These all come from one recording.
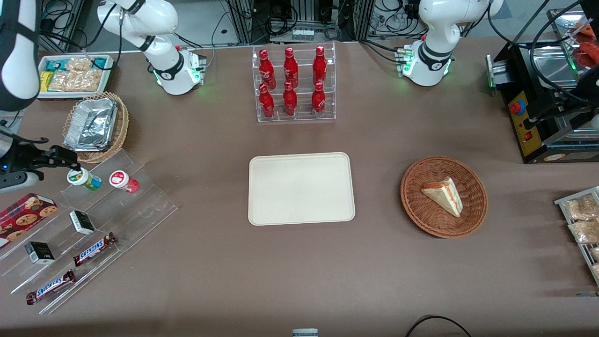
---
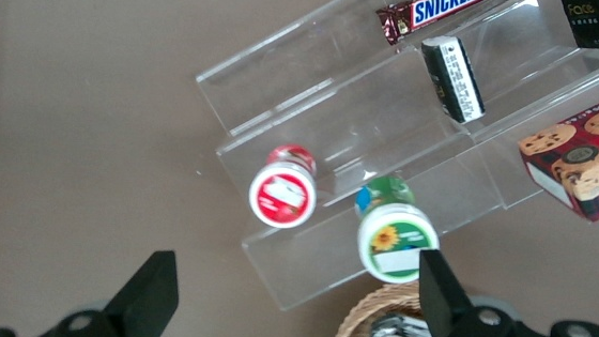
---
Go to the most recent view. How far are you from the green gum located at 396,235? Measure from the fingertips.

14.6 cm from the fingertips.

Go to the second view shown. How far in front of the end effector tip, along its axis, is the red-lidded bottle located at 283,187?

Around 18.5 cm forward.

